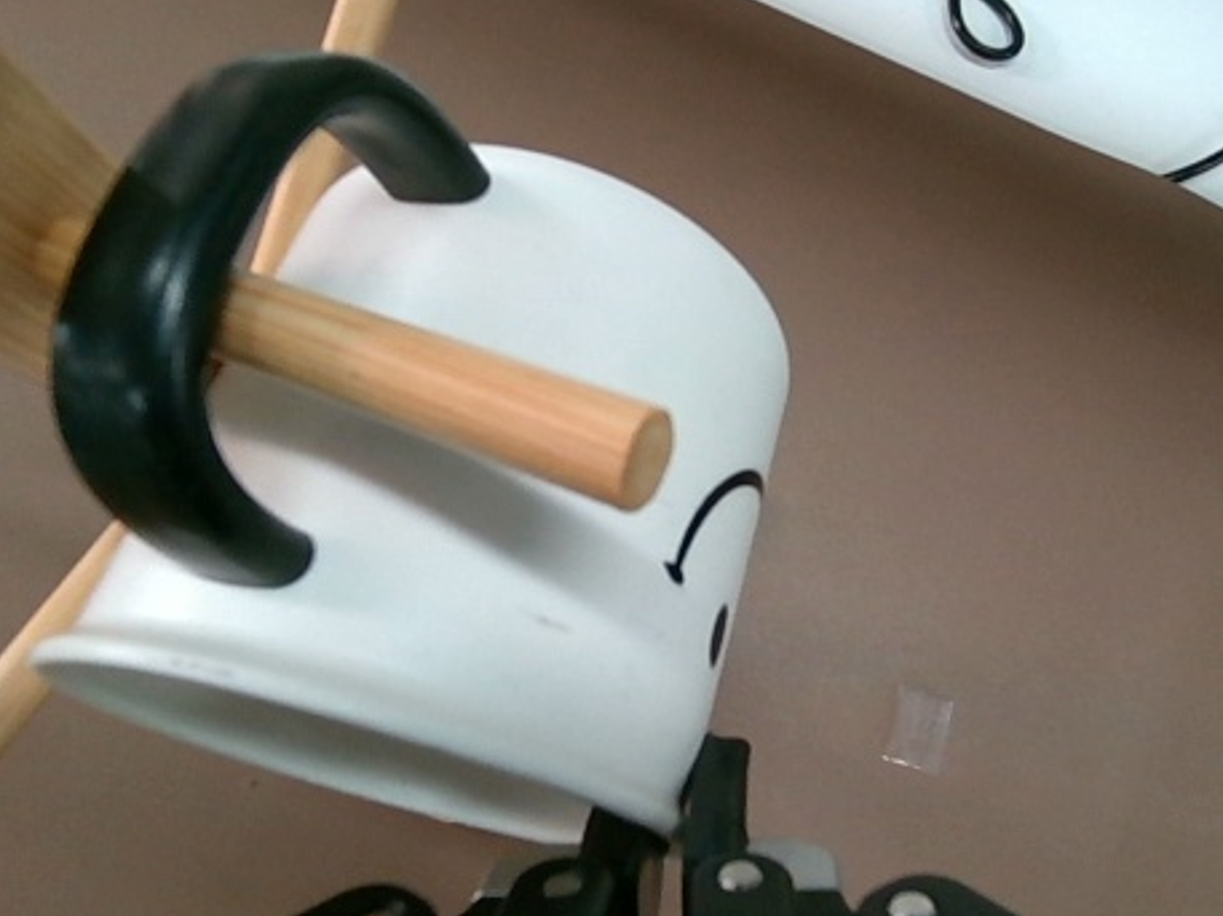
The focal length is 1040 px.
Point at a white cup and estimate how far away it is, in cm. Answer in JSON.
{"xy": [496, 652], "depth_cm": 12.2}
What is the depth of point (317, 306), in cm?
10.4
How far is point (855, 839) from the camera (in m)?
0.399
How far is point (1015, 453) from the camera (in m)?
0.449
